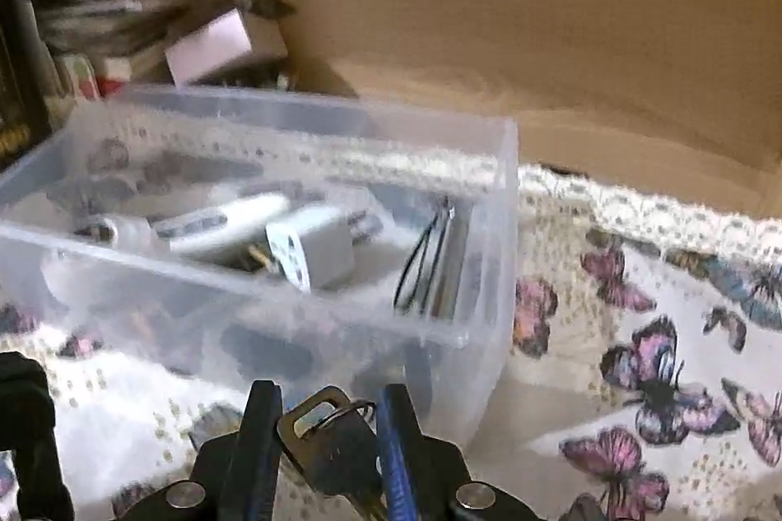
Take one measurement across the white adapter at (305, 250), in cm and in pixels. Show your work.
Physical size ≈ 4.2 cm
Edges: (276, 261), (352, 234)
Size in pixels = √((352 − 276)² + (261 − 234)²) = 81 px
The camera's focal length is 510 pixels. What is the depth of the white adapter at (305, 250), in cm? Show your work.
Distance = focal length × physical size / size in pixels = 510 × 4.2 / 81 = 26.4 cm
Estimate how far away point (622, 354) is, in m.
0.225
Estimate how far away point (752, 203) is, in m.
0.317
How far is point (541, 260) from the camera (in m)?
0.281
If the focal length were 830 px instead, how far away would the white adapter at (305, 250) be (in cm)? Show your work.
Distance = focal length × physical size / size in pixels = 830 × 4.2 / 81 = 43.0 cm
